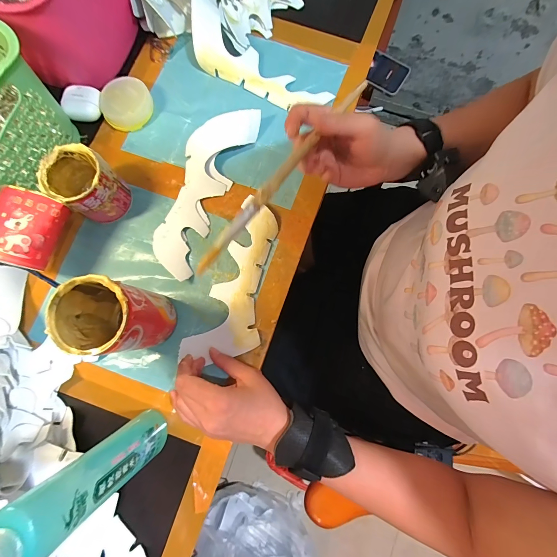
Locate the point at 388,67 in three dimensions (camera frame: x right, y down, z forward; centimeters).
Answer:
(23.8, -45.9, 62.2)

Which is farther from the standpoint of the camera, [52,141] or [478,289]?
[52,141]

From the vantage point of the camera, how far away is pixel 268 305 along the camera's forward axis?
0.352 metres

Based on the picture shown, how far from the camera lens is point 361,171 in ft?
1.025

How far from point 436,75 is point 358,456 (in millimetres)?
1307

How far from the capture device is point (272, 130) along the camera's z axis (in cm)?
39.6

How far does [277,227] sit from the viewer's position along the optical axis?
36.8 centimetres

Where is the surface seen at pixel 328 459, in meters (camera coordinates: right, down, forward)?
(0.051, 0.187, 0.296)

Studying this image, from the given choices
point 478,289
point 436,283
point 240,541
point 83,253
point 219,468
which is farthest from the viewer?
point 240,541

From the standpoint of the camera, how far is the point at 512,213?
20.6 centimetres

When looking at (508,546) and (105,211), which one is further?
(105,211)

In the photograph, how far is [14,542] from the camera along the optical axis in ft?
0.496

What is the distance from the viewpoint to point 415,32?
3.179 feet

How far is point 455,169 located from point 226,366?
1.045ft

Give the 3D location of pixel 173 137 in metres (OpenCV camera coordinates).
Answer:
(-0.145, -0.194, 0.394)

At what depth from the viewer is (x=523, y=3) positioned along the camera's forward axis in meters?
0.688

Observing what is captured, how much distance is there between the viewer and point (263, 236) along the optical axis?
36.1cm

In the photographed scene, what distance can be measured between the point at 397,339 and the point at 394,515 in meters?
0.174

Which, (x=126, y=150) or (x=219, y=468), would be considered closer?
(x=219, y=468)

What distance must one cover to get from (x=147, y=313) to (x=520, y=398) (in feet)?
1.034

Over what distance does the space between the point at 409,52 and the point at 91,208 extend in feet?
4.091

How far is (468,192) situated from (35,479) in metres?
0.495

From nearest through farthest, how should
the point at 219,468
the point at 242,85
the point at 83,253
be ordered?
the point at 219,468 → the point at 83,253 → the point at 242,85
